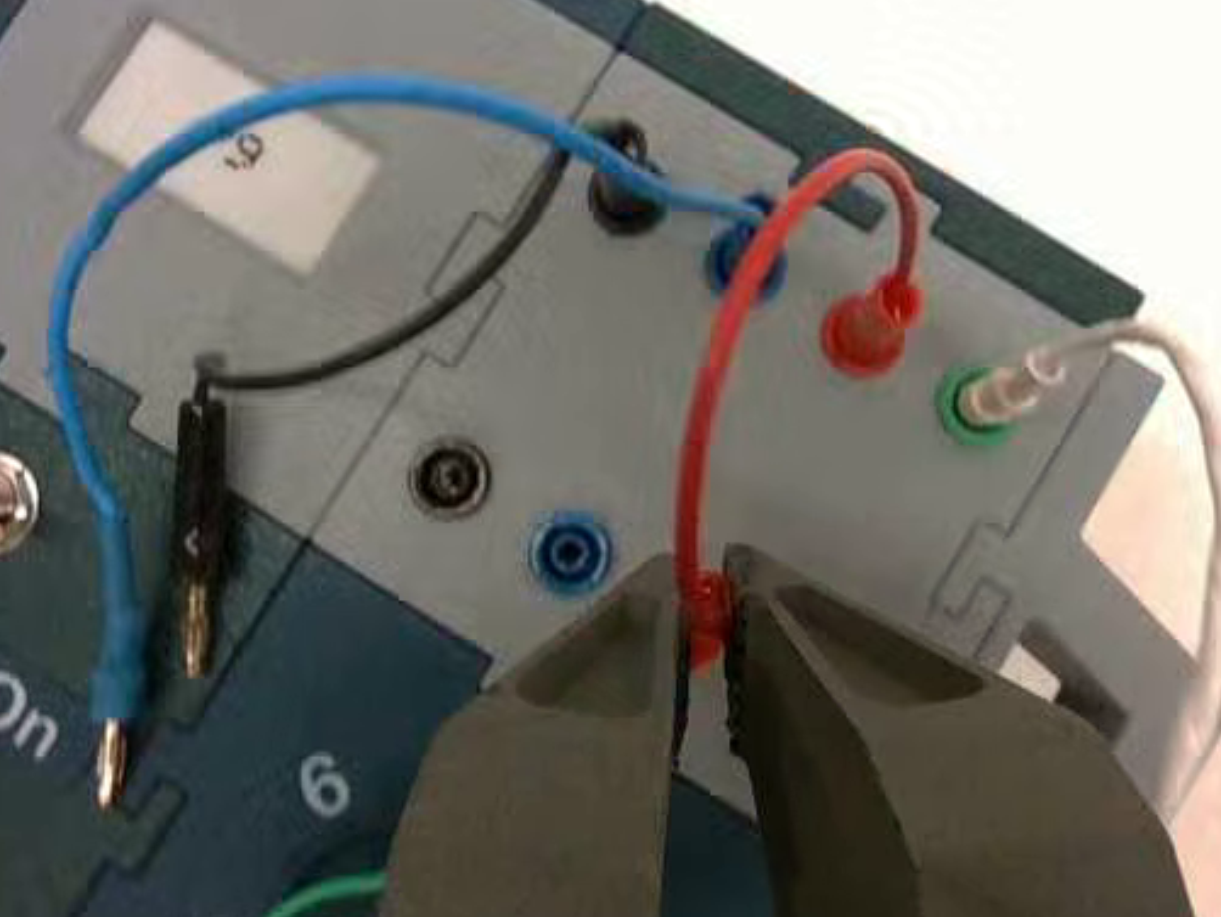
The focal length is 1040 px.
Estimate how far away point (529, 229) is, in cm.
17.7
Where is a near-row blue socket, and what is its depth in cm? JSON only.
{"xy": [570, 541], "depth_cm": 17.3}
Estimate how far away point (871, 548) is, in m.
0.173
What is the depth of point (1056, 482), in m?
0.174
